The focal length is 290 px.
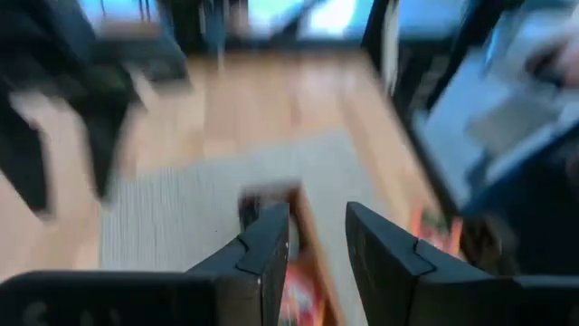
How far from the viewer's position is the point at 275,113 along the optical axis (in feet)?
1.657

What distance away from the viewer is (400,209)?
417 mm

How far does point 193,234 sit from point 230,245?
0.321 meters

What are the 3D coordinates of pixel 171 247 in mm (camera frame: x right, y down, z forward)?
(-146, 99, 352)

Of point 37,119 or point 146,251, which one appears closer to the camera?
point 146,251

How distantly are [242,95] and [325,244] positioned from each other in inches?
11.80

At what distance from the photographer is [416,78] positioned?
68.7cm

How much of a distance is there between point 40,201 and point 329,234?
0.972 feet

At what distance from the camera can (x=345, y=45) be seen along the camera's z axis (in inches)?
24.56

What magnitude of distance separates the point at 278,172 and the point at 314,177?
0.054 m

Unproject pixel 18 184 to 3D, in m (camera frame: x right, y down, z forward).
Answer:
(-0.172, 0.011, 0.182)

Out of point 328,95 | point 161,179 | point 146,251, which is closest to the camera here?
point 146,251

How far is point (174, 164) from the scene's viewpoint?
1.388 ft

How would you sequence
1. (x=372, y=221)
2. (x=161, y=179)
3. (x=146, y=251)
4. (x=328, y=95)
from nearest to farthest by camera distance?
(x=372, y=221), (x=146, y=251), (x=161, y=179), (x=328, y=95)

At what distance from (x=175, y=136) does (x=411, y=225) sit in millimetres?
371

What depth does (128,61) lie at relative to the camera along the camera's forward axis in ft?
0.598

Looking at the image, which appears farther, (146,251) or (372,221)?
(146,251)

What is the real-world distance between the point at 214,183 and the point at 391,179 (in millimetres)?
262

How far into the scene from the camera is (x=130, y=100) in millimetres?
200

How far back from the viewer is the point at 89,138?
0.619 ft

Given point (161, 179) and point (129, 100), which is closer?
point (129, 100)

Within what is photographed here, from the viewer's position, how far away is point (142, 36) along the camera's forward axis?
7.31 inches

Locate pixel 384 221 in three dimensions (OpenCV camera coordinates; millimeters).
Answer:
(28, 17, 88)
